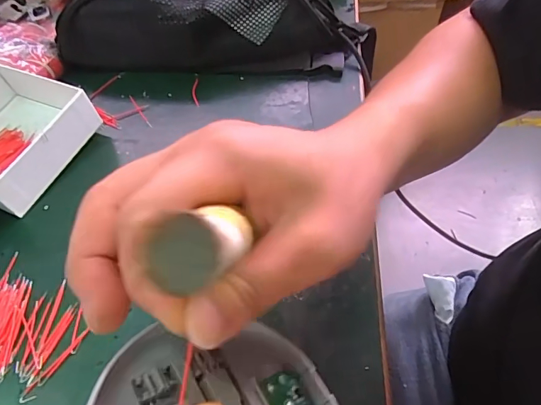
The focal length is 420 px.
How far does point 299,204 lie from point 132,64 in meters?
0.352

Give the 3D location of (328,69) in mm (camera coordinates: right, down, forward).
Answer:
(58, -135, 417)

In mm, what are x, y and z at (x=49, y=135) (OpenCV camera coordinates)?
(-179, -55, 338)

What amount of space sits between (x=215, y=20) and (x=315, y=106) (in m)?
0.128

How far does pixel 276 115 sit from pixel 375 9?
1136 mm

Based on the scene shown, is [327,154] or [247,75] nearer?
[327,154]

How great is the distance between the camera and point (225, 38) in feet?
1.357

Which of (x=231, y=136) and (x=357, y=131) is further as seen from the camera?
(x=357, y=131)

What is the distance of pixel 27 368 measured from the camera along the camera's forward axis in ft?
0.872

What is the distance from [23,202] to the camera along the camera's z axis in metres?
0.336

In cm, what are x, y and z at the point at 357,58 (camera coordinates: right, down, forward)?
(9.0, -15.3, 43.6)

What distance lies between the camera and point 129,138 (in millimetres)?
389

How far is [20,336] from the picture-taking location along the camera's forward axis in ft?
0.915

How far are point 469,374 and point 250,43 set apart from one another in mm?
350

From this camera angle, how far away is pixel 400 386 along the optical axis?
0.385 metres

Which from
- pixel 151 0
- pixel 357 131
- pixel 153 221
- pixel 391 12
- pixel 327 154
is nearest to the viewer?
pixel 153 221

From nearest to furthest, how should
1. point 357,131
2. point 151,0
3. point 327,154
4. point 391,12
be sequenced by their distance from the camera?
point 327,154, point 357,131, point 151,0, point 391,12

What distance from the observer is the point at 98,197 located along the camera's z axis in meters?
0.156

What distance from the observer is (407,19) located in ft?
4.566

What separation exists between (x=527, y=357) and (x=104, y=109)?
0.416m

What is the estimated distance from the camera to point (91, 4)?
39.9cm

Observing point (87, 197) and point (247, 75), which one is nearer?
point (87, 197)

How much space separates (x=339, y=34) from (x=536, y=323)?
1.029ft
